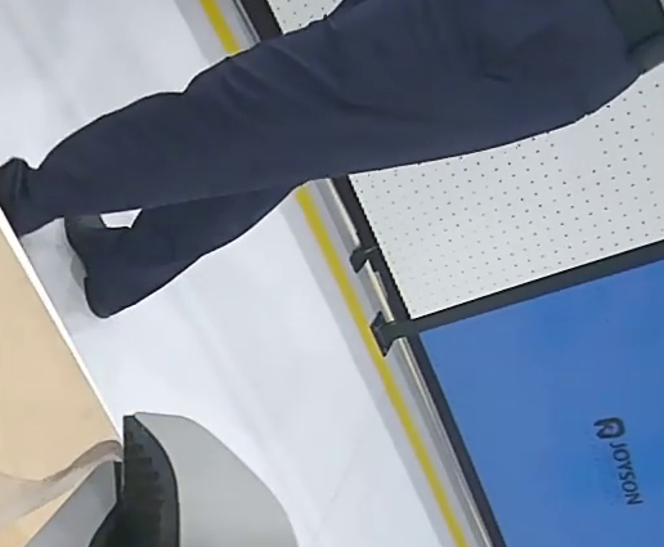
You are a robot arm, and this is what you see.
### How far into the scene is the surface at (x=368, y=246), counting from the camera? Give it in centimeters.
about 251.9 centimeters

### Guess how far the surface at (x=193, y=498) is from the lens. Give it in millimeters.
about 93 millimeters

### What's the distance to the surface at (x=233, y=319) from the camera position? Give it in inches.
about 66.5 inches

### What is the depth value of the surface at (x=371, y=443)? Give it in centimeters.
about 220.0 centimeters

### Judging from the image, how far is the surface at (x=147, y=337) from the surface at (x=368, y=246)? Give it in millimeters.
about 1295 millimeters

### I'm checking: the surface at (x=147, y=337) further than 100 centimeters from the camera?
yes

